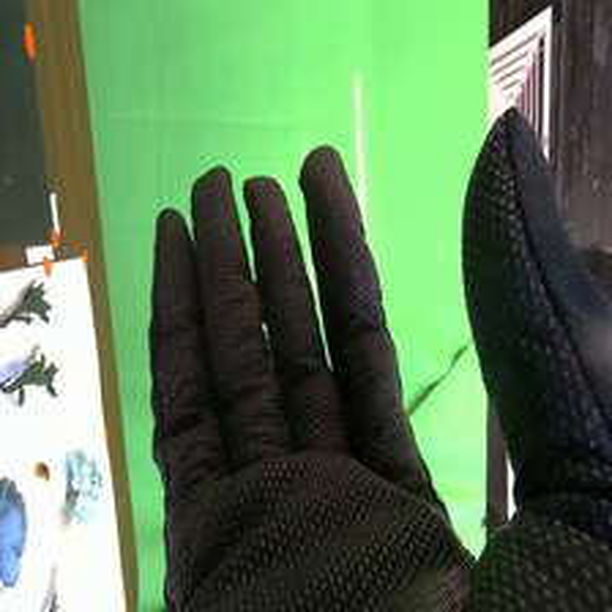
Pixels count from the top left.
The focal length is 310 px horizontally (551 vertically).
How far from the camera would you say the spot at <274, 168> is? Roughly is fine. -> 60 centimetres
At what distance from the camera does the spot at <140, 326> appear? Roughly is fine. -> 57 centimetres
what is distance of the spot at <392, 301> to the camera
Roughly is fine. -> 66 centimetres
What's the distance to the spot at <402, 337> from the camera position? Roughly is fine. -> 67 centimetres
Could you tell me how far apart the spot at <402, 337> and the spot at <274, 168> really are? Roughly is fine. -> 34 centimetres
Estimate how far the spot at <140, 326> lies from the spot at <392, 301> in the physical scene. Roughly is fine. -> 50 centimetres
